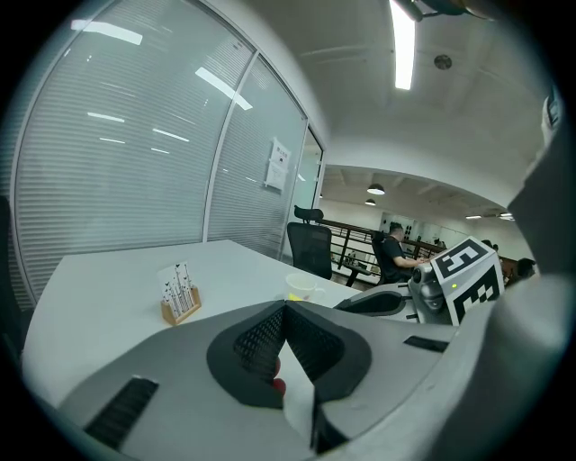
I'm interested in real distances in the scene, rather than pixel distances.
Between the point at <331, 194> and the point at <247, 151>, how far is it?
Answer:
My estimate is 452.5 centimetres.
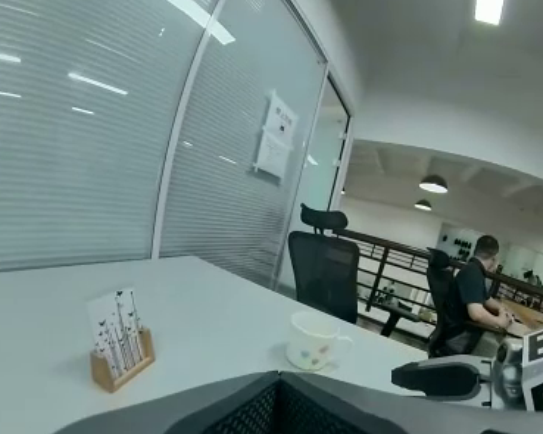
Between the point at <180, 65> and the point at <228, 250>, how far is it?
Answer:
My estimate is 94.7 centimetres.
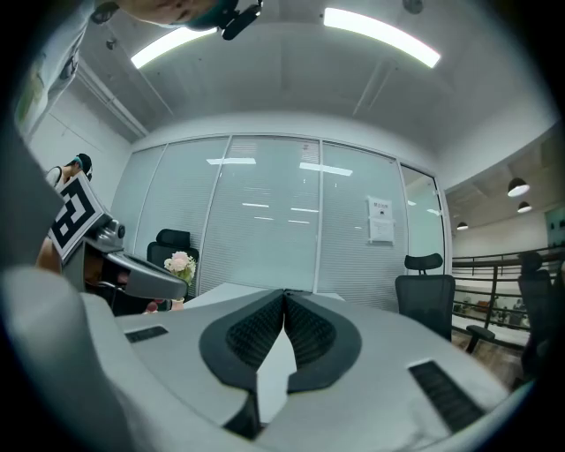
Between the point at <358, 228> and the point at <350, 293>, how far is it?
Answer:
My estimate is 64.5 centimetres.
